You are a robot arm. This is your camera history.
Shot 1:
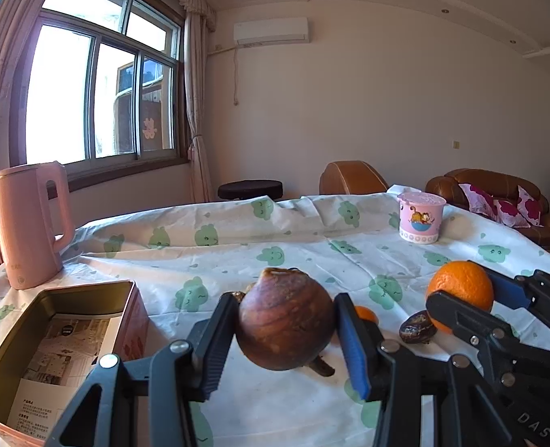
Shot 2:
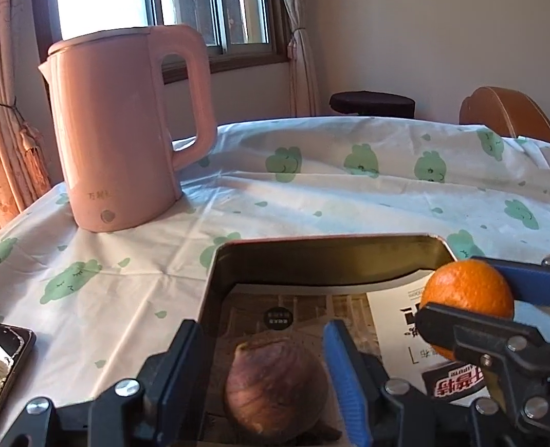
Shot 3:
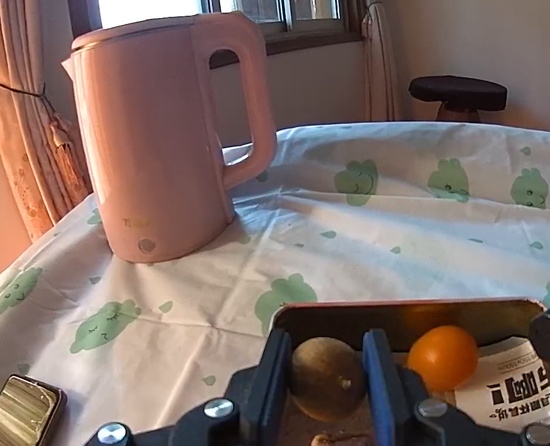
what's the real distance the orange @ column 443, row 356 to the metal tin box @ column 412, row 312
~0.03 meters
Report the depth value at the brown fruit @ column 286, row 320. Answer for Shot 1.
~0.09 meters
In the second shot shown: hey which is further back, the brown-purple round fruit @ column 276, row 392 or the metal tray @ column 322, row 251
the metal tray
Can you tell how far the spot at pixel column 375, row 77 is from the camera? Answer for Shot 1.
~2.11 meters
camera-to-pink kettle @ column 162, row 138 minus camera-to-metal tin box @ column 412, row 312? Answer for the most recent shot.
~0.12 meters
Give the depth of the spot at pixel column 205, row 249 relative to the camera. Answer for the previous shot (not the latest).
~0.26 meters
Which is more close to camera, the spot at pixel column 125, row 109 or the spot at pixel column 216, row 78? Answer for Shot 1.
the spot at pixel column 125, row 109
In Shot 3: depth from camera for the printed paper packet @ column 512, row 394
~0.14 meters
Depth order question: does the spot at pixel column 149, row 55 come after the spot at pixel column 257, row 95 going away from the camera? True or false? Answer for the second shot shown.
false
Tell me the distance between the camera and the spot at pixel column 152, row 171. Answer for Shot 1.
~1.74 meters
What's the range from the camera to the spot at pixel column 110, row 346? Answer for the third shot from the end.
~0.18 meters
